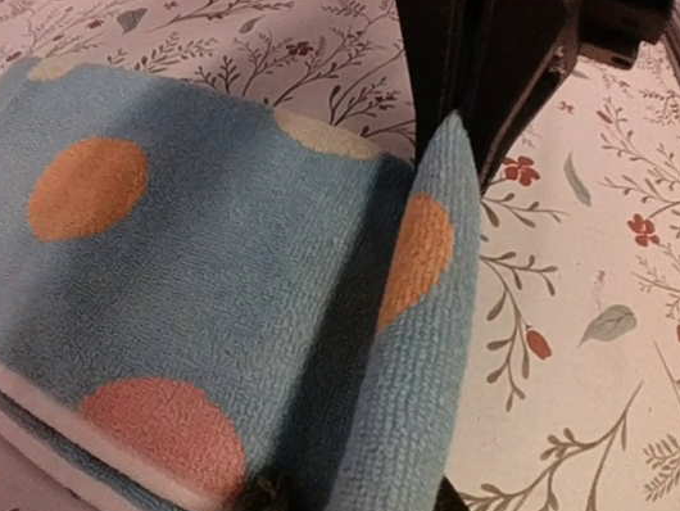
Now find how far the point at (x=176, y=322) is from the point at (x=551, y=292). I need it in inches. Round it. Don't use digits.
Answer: five inches
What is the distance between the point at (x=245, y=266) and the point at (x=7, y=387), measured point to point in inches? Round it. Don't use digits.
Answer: three inches
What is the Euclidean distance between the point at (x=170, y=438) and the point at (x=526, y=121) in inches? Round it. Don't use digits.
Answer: five inches
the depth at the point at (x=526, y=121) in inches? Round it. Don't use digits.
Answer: five inches
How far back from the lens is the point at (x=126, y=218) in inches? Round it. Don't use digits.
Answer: five inches
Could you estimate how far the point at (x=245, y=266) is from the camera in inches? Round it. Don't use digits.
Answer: five inches
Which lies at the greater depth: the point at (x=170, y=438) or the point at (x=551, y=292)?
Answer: the point at (x=551, y=292)
